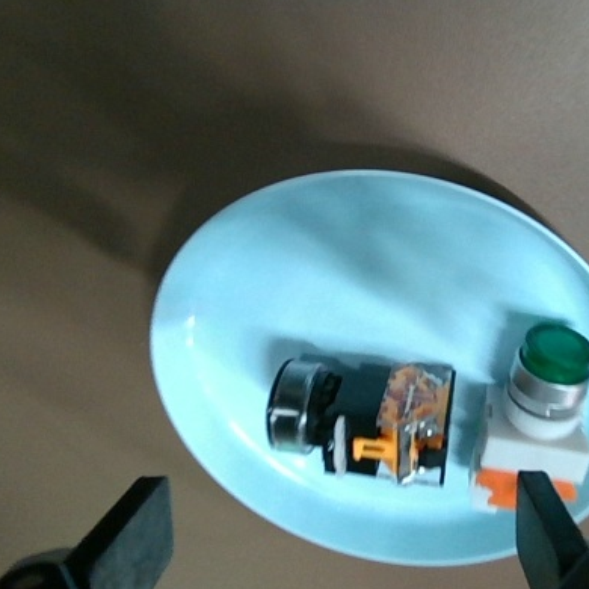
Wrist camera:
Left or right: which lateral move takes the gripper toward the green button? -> right
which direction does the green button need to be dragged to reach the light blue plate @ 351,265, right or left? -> left
